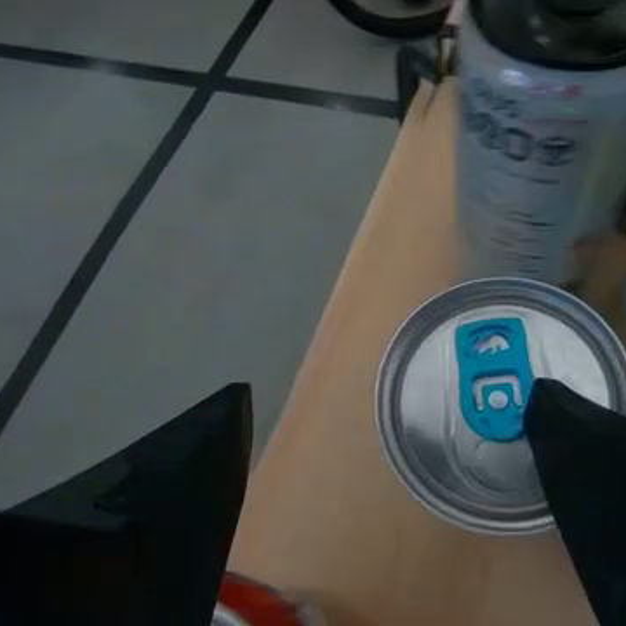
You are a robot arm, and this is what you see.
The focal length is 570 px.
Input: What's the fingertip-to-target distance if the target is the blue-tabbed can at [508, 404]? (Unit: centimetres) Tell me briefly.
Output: Measured at the fingertips, my distance to the blue-tabbed can at [508, 404] is 2.0 cm.
